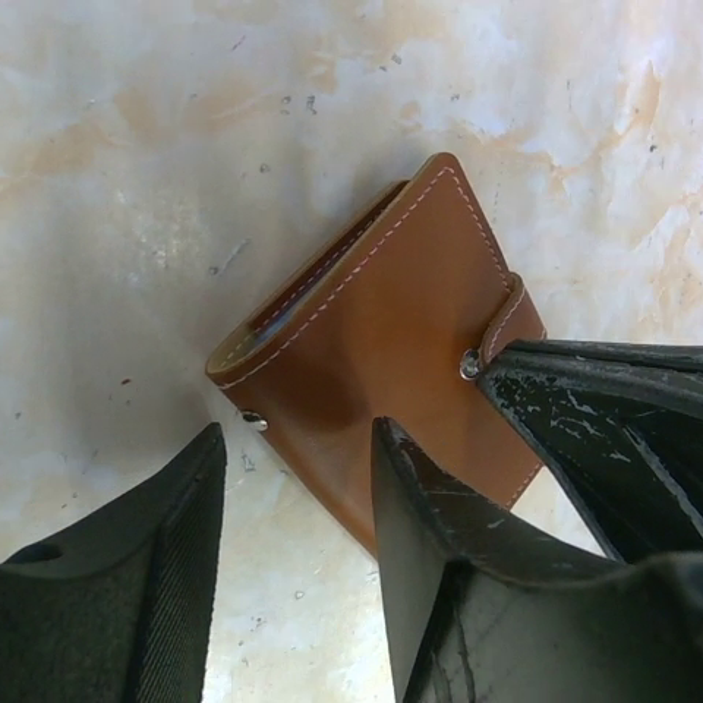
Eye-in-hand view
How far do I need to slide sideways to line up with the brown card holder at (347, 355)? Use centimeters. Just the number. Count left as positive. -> -1.1
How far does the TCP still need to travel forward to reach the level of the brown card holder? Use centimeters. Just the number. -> 1.2
